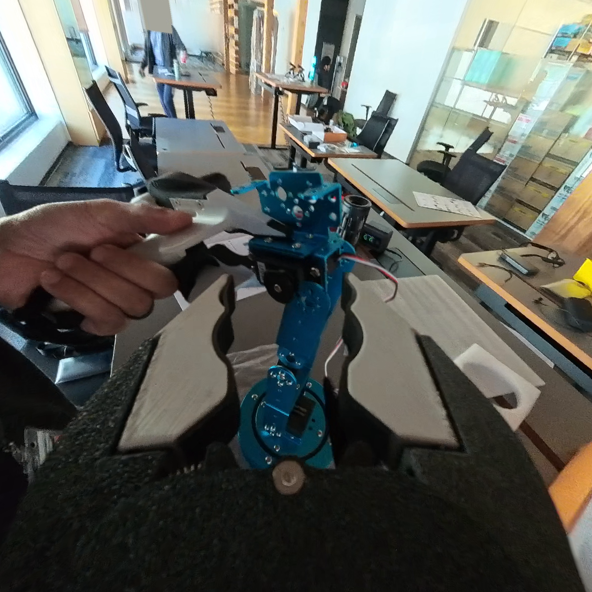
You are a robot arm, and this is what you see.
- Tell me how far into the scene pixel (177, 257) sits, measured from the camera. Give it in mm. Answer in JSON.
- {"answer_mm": 211}
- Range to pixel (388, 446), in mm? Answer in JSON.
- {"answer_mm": 63}
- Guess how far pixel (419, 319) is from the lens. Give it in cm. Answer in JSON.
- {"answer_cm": 57.4}
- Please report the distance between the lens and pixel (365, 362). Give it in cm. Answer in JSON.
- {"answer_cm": 8.1}
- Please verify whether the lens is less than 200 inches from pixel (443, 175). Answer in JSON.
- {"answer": true}
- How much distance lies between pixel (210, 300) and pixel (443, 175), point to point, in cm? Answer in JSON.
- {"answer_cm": 438.4}
